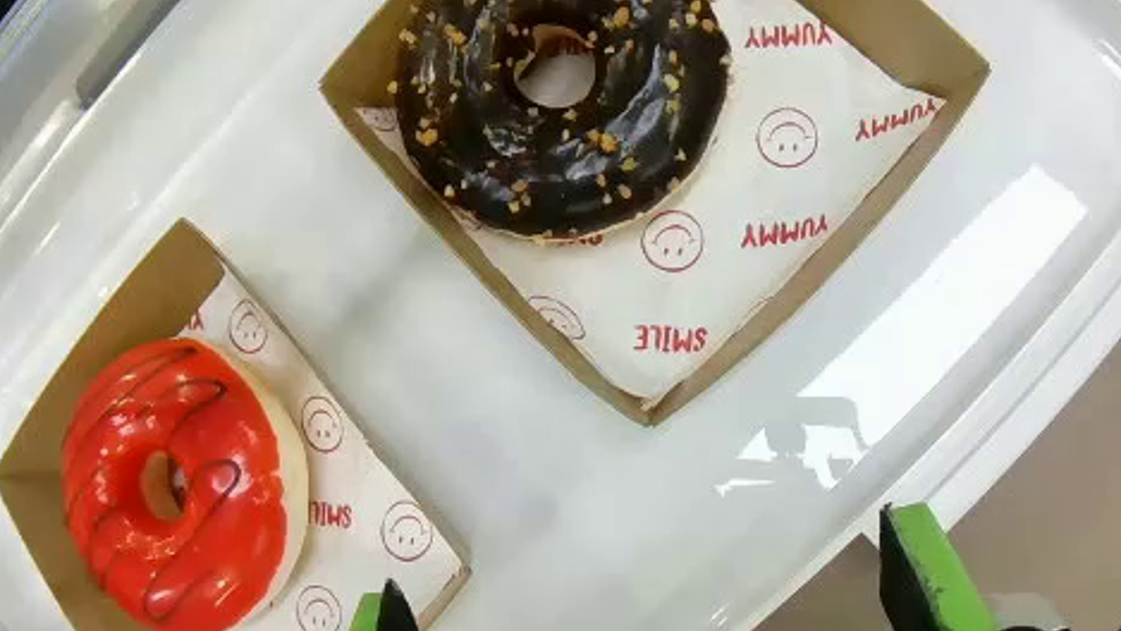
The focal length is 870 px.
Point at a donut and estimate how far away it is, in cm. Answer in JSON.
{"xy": [534, 170], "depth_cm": 22.4}
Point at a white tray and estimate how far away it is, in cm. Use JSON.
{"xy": [634, 548], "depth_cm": 23.4}
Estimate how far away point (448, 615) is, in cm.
24.3
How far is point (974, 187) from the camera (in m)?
0.224
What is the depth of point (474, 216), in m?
0.233
